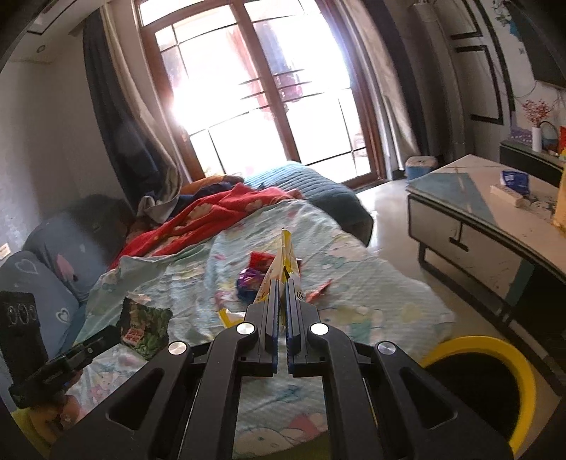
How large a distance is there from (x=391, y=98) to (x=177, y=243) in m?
1.884

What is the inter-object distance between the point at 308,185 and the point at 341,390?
1.007 meters

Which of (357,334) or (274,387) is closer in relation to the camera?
(274,387)

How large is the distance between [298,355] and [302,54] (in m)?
2.099

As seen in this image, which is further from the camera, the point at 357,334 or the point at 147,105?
the point at 147,105

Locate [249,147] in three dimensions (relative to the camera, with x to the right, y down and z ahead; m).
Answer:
(-0.274, -0.712, 1.716)

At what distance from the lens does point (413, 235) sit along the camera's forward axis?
0.921 m

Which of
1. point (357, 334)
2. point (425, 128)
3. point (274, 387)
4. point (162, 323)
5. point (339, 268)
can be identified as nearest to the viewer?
point (162, 323)

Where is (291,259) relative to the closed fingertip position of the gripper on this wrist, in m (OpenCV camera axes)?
(0.006, -0.017, 0.025)

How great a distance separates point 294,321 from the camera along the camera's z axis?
83 millimetres

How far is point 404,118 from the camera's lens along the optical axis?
1.439 m

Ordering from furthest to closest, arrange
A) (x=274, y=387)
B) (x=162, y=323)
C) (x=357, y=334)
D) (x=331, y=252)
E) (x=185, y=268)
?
1. (x=185, y=268)
2. (x=331, y=252)
3. (x=357, y=334)
4. (x=274, y=387)
5. (x=162, y=323)

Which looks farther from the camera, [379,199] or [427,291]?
[379,199]

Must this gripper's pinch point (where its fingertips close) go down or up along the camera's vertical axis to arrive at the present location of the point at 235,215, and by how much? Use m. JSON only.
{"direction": "up", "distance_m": 0.087}

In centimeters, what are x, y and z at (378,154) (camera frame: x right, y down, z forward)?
(94.9, -76.5, 189.3)

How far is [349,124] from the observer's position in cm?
178.7

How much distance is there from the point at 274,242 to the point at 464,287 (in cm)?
90.0

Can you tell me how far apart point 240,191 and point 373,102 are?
1.669m

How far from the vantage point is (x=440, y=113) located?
1.443 meters

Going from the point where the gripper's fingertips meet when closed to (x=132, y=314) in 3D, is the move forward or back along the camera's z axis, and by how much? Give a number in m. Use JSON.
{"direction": "forward", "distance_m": 0.026}

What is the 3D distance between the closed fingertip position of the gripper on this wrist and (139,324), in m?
0.137

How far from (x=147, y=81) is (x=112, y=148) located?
60.9 centimetres

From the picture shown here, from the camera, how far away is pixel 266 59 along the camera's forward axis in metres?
1.362

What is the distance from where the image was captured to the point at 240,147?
1697 mm

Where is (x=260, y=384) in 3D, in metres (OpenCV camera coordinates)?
(-0.026, 0.186, 0.218)

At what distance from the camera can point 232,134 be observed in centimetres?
163.3

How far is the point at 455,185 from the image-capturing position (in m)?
0.694
